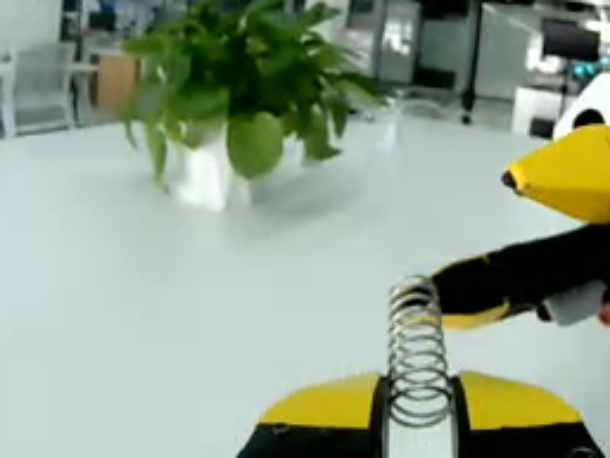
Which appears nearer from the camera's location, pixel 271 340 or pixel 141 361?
pixel 141 361

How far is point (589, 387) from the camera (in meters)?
0.342

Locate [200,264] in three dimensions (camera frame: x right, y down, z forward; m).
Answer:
(-0.114, 0.040, 0.538)

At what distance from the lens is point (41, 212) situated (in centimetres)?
62.4

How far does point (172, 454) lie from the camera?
0.283 m

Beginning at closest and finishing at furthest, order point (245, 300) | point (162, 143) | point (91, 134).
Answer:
point (245, 300)
point (162, 143)
point (91, 134)

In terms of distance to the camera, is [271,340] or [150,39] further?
[150,39]

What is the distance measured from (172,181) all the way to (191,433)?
0.492 meters

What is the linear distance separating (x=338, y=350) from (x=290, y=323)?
5.4 centimetres

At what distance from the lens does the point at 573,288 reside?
0.203m

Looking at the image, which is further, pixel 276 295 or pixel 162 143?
pixel 162 143

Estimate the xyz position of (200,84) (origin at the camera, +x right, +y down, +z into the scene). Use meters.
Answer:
(-0.136, -0.176, 0.606)

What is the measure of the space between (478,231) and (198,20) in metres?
0.498

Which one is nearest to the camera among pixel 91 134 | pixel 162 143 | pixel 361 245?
pixel 361 245

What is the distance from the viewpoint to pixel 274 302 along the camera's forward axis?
47.3 cm

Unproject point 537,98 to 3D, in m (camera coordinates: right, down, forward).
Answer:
(2.366, -1.319, 4.629)

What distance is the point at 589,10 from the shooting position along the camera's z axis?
4700mm

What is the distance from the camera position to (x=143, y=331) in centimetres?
40.6

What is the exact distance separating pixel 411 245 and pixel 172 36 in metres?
0.435

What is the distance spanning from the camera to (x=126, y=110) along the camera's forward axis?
736mm

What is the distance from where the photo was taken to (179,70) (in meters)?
0.608

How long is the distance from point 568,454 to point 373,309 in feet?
1.317

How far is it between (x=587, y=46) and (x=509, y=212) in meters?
4.286
